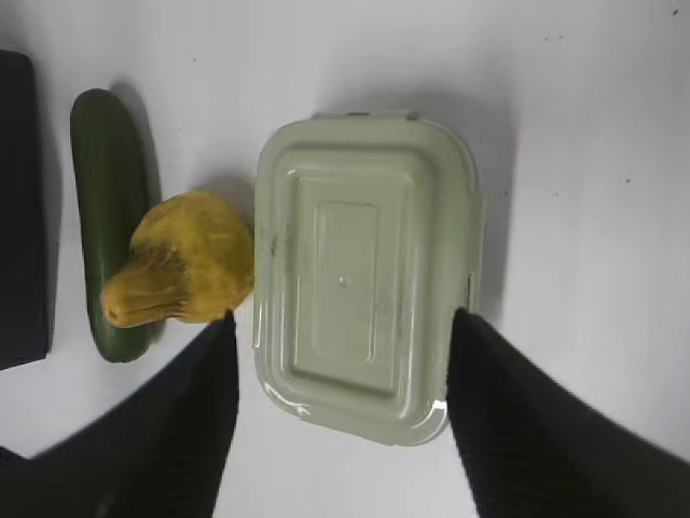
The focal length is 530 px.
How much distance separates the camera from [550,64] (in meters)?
0.243

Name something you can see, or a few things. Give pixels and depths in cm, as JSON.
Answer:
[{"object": "lunch box", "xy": [362, 292], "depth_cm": 22.5}]

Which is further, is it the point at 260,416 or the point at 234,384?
the point at 260,416

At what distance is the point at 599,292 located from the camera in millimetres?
243

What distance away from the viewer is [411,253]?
213 millimetres

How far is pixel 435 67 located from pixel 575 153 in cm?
7.9

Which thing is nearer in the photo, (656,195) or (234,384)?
(234,384)

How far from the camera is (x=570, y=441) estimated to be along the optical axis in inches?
2.84

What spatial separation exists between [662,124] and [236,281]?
0.704 feet

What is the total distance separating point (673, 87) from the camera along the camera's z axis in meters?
0.223

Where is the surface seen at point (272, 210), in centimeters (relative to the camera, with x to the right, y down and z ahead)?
(-3.4, -1.3, 23.9)

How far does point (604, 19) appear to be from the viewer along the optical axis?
23.2 cm

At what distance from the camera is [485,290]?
266mm

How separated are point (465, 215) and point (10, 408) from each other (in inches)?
17.48

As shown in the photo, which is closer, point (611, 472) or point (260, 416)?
point (611, 472)

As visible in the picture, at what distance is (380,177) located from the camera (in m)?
0.215

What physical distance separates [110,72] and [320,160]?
212 mm

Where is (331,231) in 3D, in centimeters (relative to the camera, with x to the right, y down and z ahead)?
(-0.7, -0.3, 22.8)
